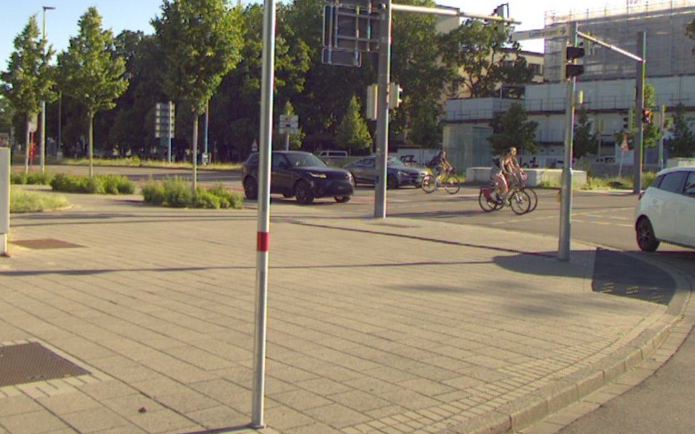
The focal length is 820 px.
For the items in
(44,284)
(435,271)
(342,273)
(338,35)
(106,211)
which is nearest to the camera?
(44,284)

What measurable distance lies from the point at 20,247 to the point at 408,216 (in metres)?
11.5

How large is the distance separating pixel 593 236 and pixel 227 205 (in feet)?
29.1

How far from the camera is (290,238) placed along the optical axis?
534 inches

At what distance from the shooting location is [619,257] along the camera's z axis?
13.4 meters

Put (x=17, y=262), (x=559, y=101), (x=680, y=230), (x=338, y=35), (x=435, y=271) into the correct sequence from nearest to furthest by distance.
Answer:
(x=17, y=262) → (x=435, y=271) → (x=680, y=230) → (x=338, y=35) → (x=559, y=101)

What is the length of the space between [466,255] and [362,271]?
9.30 ft

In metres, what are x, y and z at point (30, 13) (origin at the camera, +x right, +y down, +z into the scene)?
(-13.20, -8.14, 32.12)

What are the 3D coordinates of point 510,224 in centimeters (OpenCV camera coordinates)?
(350, 12, 1907)

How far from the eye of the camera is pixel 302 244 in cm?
1276

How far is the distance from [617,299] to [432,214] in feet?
39.3

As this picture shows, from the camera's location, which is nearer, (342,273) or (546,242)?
(342,273)

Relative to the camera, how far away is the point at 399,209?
75.2ft

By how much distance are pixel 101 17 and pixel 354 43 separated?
37.3 feet

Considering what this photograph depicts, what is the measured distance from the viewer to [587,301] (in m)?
9.10

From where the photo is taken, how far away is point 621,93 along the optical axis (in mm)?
76283

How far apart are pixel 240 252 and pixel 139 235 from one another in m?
2.44

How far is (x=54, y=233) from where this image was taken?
1287 cm

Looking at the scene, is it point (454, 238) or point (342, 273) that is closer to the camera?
point (342, 273)

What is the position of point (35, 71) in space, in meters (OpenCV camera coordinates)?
(-12.95, -5.76, 32.19)

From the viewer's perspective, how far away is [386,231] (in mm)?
15687

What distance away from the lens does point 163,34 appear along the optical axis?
2170cm
